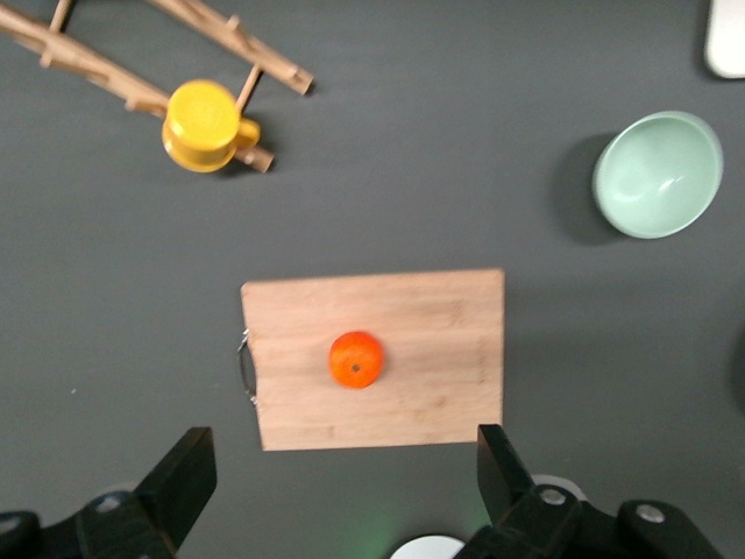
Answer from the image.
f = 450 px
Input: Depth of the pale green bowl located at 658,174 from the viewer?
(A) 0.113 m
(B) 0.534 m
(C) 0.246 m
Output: B
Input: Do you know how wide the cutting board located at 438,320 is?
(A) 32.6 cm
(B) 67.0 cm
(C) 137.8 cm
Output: A
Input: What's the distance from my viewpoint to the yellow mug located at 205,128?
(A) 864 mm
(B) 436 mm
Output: B
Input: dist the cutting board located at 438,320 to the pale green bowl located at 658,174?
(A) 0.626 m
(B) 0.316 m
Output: B
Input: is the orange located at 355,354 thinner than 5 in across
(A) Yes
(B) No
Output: A
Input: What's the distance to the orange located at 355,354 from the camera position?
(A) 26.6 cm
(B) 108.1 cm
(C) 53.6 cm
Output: C
